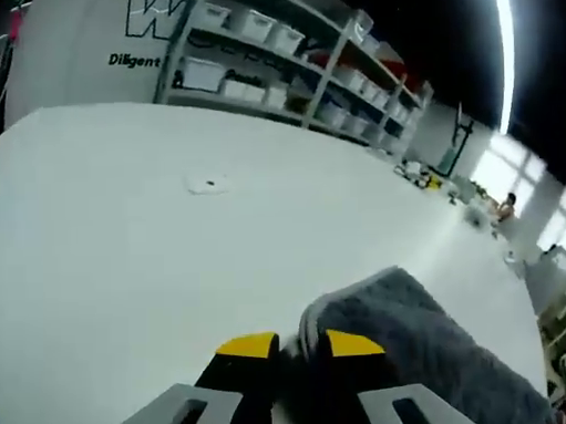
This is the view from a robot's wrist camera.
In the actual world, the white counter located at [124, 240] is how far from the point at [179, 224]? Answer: 2.3 inches
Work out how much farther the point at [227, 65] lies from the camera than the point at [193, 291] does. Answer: 83.1 inches
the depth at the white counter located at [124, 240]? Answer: 6.5 inches
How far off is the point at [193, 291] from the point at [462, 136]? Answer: 245.2 inches
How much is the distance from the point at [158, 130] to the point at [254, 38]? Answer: 70.0 inches
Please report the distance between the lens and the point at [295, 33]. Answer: 68.5 inches
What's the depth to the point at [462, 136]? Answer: 165.9 inches
